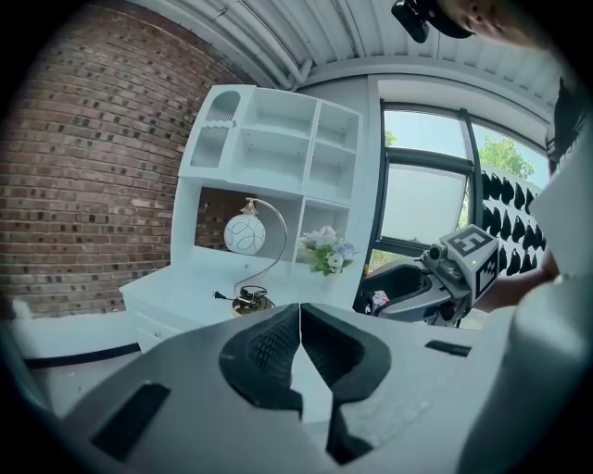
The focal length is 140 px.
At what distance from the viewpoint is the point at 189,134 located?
0.74m

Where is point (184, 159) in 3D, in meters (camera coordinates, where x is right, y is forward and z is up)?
(-0.626, 0.591, 0.421)

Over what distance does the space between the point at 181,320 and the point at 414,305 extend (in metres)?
0.61

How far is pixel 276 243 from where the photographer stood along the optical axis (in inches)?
39.77

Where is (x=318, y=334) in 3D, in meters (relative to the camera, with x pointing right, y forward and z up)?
(0.013, 0.081, -0.066)

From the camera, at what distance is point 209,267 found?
782 mm

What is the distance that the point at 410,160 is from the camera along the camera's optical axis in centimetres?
98.6

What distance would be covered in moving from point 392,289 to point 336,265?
186mm

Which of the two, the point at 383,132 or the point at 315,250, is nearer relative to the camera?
the point at 315,250

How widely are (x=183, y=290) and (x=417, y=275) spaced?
2.495 feet

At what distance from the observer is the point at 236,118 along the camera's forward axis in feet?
1.99

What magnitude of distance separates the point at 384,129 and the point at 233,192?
1586 millimetres

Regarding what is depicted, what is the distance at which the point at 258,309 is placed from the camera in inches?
18.19

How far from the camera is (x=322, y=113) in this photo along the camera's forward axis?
766 millimetres

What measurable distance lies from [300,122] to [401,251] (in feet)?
4.33

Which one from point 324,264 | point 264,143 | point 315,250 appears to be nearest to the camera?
point 324,264

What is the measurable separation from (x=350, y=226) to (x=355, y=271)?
36.3cm

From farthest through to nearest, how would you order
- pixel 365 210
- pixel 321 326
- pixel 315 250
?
1. pixel 365 210
2. pixel 315 250
3. pixel 321 326

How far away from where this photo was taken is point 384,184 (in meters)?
1.09

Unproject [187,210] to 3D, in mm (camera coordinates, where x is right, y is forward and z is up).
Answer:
(-695, 740, 159)

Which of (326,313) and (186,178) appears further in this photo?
(186,178)

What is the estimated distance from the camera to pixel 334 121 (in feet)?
2.73

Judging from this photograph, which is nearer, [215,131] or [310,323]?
[310,323]
